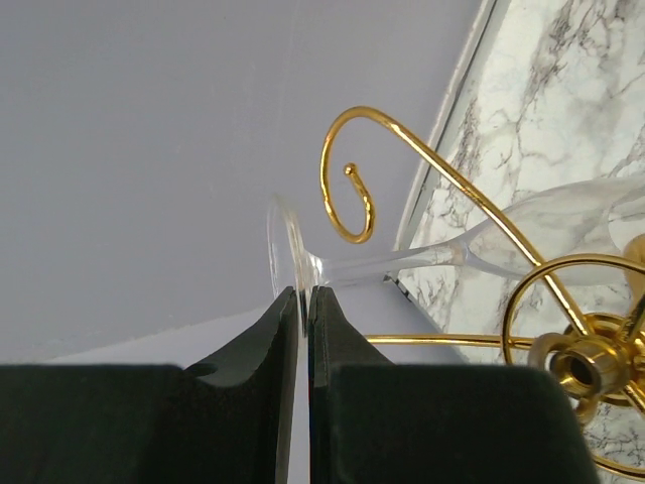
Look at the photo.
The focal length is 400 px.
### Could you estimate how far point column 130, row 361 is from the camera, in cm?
51.4 centimeters

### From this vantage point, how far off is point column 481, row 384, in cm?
3.2 centimeters

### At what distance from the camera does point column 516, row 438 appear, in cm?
3.0 centimeters

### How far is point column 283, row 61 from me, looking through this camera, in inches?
16.4 inches

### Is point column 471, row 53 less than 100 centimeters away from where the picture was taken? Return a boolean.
true

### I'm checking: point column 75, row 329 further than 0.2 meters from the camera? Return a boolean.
true

